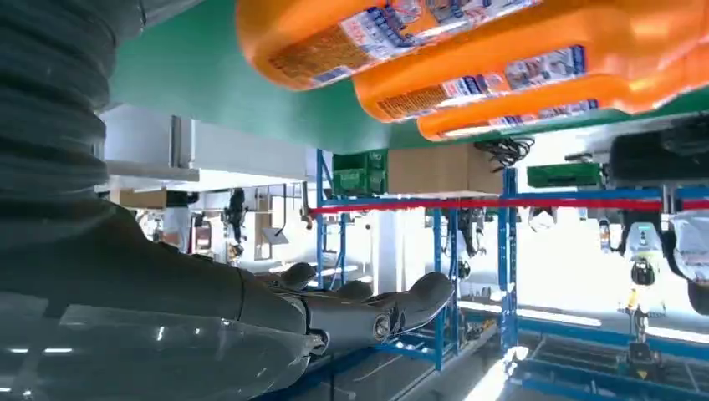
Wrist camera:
**Question:** Estimate the camera's range to the surface at column 552, row 209.
**Answer:** 7.2 ft

**Question:** Is the surface at column 609, row 94 less than 2 ft out from the lens?
**Answer:** yes

**Question:** the surface at column 155, row 156 vs the surface at column 456, row 153, which is further away
**Answer:** the surface at column 155, row 156

**Question:** Range to the surface at column 372, row 171?
**Answer:** 8.8 ft

**Question:** What's the camera's distance to the surface at column 216, row 133?
**Answer:** 4.2 ft

**Question:** Could you check if the surface at column 646, row 161 is closer to the camera than 2 ft?
**Answer:** no

